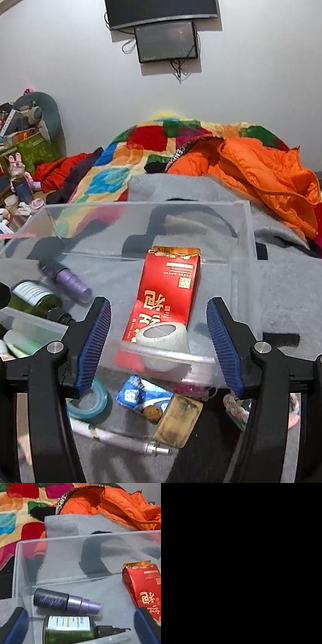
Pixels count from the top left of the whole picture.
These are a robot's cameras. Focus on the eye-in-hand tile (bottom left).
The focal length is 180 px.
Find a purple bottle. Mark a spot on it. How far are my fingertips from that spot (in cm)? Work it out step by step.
Where the fingertips would meet: at (81, 610), depth ~ 13.1 cm
Purple bottle: at (67, 602), depth ~ 22.0 cm
Ahead = object depth - fingertip depth = 22.0 - 13.1 = 8.9 cm
Right of the fingertips ~ -1.8 cm
Down from the fingertips ~ 1.4 cm
Distance = sqrt(ahead**2 + right**2 + down**2) = sqrt(8.9**2 + (-1.8)**2 + 1.4**2) = 9.2 cm
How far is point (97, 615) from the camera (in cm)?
23.5
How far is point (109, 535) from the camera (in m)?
0.260
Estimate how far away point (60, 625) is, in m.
0.168
